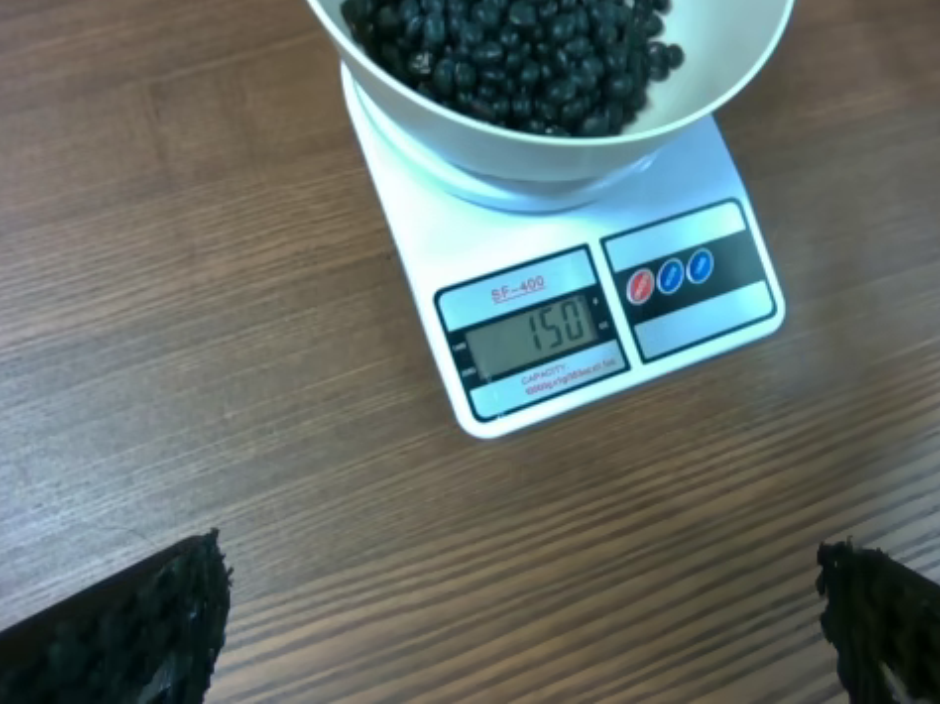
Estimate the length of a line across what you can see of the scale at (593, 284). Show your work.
Actual size ~ 15.0 cm
Edge pixels: (401, 258), (724, 147)
Apparent size = sqrt((724 - 401)**2 + (258 - 147)**2) = 342 px
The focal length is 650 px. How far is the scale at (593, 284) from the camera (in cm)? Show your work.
Depth = focal length * actual size / apparent size = 650 * 15.0 / 342 = 28.5 cm
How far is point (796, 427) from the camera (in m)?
0.29
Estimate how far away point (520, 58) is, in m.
0.23
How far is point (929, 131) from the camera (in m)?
0.34
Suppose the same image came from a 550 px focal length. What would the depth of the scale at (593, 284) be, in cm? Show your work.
Depth = focal length * actual size / apparent size = 550 * 15.0 / 342 = 24.1 cm
